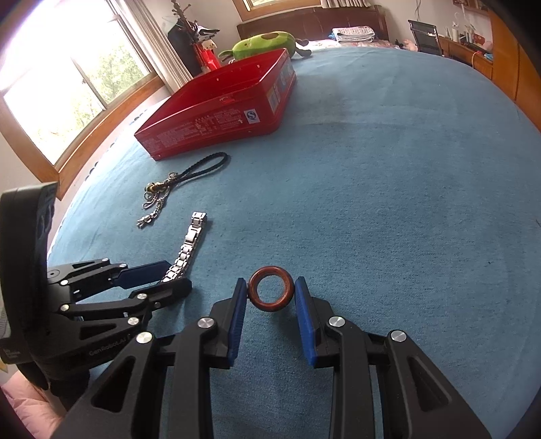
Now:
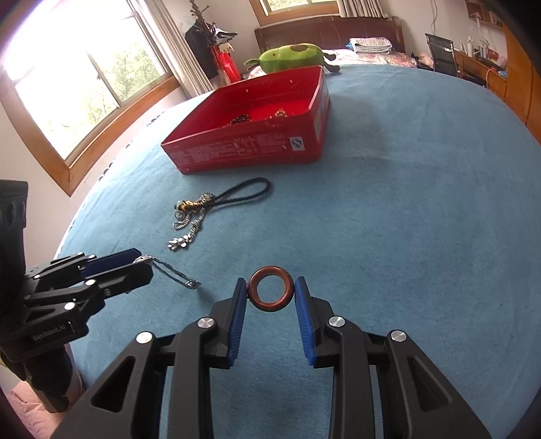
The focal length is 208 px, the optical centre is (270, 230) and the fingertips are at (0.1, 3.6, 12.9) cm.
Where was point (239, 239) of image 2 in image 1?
[196, 209]
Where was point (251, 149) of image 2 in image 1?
[212, 127]
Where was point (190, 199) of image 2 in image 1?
[159, 181]
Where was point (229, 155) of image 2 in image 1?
[193, 136]
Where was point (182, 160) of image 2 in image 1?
[154, 147]
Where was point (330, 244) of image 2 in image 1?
[279, 201]
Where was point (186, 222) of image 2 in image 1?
[153, 201]
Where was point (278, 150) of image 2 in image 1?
[236, 125]
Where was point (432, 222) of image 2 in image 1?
[393, 174]
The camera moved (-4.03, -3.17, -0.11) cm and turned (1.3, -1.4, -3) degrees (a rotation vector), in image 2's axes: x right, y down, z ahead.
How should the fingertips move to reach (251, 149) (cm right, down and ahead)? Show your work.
Match in image 1: (212, 127)
Lens distortion: too large to triangulate
Estimated depth ≈ 25.1 cm
Right of the camera ≈ -2.4 cm
Down from the camera ≈ -10.4 cm
From the fingertips = (right, down, depth) − fingertips = (-2.4, -10.4, 25.1) − (0.1, 3.6, 12.9) = (-2.5, -14.0, 12.2) cm
Between the fingers? no
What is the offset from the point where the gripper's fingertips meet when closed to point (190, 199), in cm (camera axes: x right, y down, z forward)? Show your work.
Match in image 1: (159, 181)
Lens distortion: too large to triangulate
Estimated depth ≈ 28.0 cm
Right of the camera ≈ -11.5 cm
Down from the camera ≈ -4.5 cm
From the fingertips = (right, down, depth) − fingertips = (-11.5, -4.5, 28.0) − (0.1, 3.6, 12.9) = (-11.6, -8.1, 15.1) cm
Between the fingers? no
